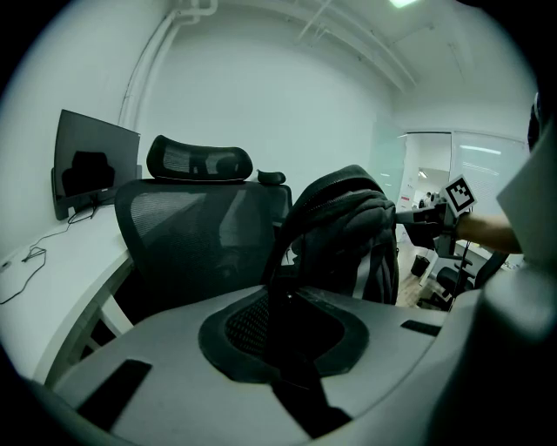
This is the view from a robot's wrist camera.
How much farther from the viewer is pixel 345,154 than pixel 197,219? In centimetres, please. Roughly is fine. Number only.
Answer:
143
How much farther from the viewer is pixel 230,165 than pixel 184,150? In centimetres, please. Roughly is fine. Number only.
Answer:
11
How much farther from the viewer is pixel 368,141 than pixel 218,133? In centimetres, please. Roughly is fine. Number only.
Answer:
63
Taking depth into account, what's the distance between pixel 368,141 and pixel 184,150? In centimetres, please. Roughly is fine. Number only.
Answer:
256
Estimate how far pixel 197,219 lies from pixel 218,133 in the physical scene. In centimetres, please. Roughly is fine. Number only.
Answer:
129
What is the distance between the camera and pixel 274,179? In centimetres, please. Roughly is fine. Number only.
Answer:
143
